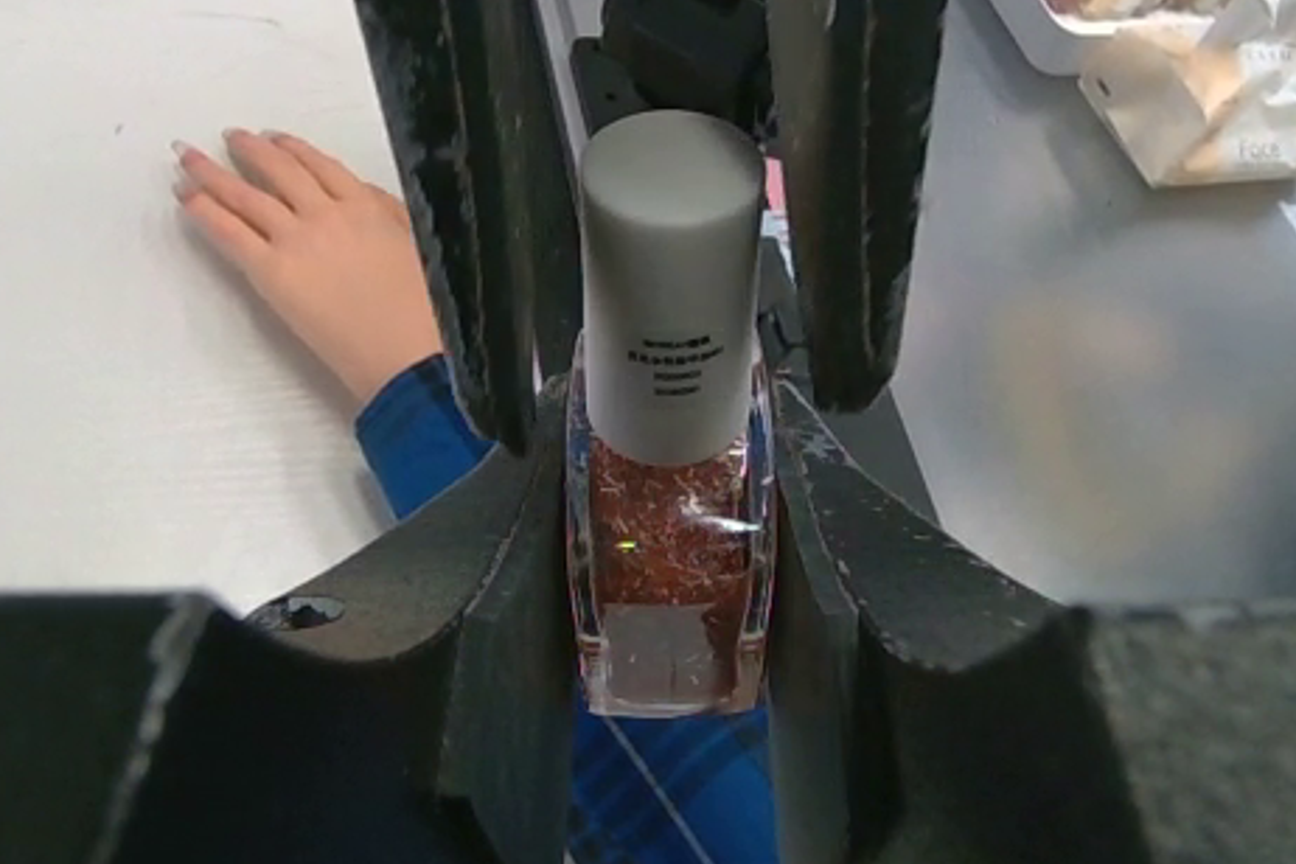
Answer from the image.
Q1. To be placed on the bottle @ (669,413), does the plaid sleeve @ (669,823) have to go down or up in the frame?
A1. up

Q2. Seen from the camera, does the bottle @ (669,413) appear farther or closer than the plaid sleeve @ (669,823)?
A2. closer

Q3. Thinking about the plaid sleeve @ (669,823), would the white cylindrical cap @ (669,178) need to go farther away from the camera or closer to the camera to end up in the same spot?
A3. farther

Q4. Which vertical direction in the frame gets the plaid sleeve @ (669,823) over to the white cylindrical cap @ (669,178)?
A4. up

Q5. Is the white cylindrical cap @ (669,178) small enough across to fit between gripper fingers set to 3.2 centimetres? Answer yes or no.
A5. yes

